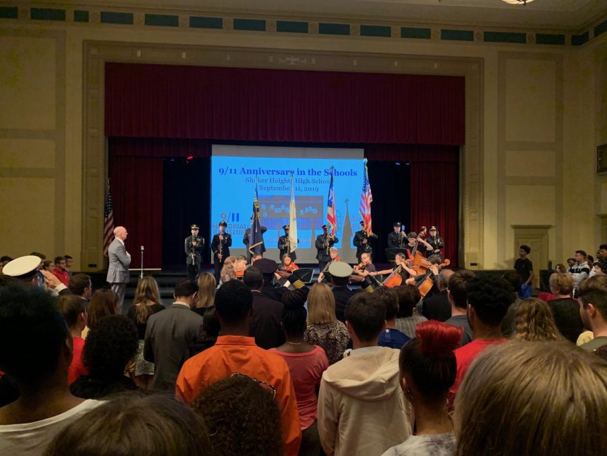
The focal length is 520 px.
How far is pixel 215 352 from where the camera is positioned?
2.10 meters

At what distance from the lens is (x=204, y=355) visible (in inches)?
82.2

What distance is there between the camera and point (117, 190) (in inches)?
490

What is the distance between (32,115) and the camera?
1152 centimetres

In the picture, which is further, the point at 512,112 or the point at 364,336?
the point at 512,112

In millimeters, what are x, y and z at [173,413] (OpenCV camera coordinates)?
(-171, 245, 684)

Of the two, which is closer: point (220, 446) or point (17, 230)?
point (220, 446)

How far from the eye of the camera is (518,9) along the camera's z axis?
12.1m

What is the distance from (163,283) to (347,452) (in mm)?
10283

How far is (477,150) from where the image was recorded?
13.1 meters

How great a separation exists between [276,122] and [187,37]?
2820mm

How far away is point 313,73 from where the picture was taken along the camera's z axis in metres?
12.6

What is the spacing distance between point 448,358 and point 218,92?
1159 centimetres

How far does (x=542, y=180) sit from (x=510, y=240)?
68.9 inches

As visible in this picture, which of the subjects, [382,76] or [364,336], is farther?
[382,76]

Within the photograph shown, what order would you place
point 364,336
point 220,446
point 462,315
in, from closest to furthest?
point 220,446 < point 364,336 < point 462,315

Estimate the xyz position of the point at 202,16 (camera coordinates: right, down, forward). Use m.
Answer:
(-2.35, -4.92, 12.07)

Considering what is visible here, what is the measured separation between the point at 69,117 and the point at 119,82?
54.4 inches

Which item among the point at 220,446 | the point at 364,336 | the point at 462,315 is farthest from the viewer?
the point at 462,315

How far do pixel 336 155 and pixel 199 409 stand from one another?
12.4 meters

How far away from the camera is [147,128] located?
12.1 metres

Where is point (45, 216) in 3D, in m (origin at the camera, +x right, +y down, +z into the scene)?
(-5.77, -0.26, 11.59)

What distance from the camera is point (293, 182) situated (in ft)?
42.1
